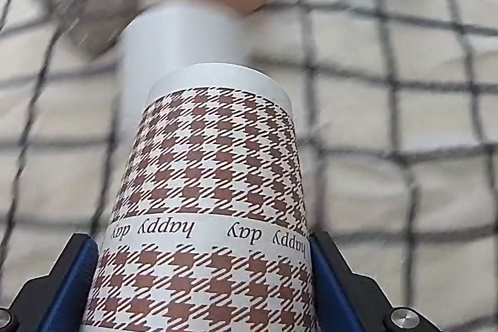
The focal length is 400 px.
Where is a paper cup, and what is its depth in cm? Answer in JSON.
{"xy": [199, 320], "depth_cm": 7.4}
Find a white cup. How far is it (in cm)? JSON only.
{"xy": [169, 37], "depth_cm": 18.3}
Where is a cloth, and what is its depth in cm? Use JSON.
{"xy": [475, 168], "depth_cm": 18.9}
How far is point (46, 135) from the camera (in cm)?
23.9
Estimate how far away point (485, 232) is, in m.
0.175
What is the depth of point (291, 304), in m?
0.082
